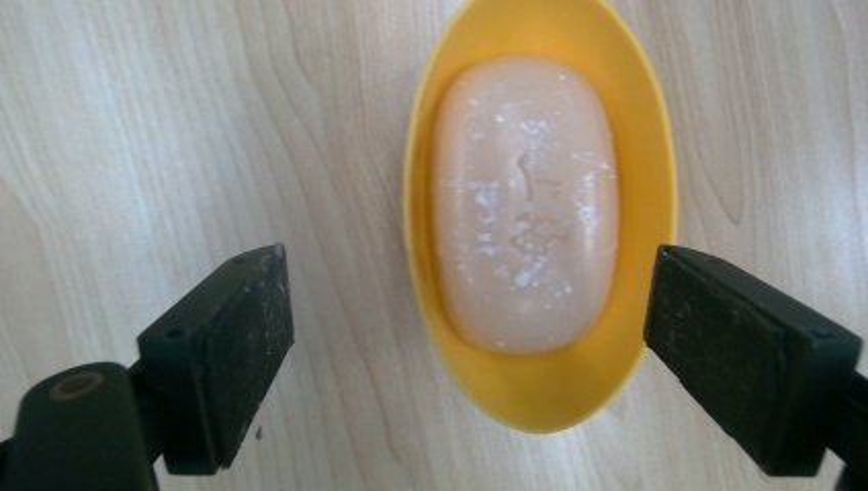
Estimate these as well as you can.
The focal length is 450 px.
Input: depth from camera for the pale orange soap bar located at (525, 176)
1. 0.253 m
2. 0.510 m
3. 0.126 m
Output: 3. 0.126 m
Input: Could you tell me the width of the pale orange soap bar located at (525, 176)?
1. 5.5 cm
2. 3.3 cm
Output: 1. 5.5 cm
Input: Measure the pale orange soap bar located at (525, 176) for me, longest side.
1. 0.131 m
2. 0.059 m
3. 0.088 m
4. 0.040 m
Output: 3. 0.088 m
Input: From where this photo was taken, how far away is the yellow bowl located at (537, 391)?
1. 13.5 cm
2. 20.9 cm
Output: 1. 13.5 cm
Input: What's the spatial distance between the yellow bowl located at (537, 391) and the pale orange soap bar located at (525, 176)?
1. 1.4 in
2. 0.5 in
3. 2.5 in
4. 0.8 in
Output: 3. 2.5 in
